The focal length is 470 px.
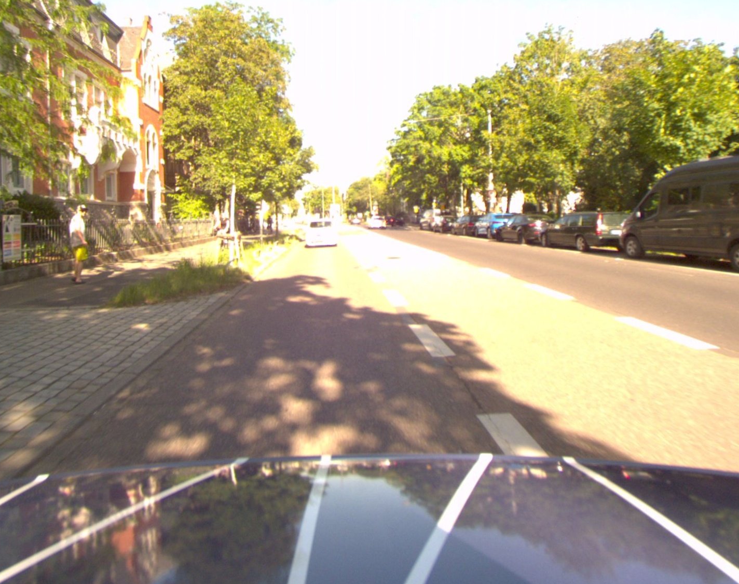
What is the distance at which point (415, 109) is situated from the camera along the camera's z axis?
143 feet

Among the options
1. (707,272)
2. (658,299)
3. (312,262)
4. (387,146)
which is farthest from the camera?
(387,146)

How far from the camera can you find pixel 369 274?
1200 cm

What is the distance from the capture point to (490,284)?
32.7 ft

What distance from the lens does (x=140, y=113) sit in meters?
27.0

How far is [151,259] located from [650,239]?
16100 mm

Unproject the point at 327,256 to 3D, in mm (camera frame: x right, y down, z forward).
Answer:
(-1823, -1511, 19281)

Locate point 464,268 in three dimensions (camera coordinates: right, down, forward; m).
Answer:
(2.36, -0.67, 12.55)

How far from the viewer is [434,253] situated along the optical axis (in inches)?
672

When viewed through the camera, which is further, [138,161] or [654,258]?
[138,161]

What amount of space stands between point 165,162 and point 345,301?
28.5 metres

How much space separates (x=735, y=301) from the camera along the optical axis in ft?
26.5

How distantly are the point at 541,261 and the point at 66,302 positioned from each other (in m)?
11.7

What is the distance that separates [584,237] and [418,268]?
8108mm

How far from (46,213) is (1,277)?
8650 millimetres

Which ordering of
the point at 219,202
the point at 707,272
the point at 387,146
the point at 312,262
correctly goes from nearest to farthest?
1. the point at 707,272
2. the point at 312,262
3. the point at 219,202
4. the point at 387,146

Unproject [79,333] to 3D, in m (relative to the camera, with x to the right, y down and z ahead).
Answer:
(-4.16, 0.58, 6.51)

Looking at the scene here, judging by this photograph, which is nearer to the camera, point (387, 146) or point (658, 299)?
point (658, 299)

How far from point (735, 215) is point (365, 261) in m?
9.25

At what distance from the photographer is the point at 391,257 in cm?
1607

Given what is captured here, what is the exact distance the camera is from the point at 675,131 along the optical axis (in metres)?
16.6

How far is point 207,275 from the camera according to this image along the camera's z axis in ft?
34.9

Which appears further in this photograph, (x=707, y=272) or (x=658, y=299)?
(x=707, y=272)
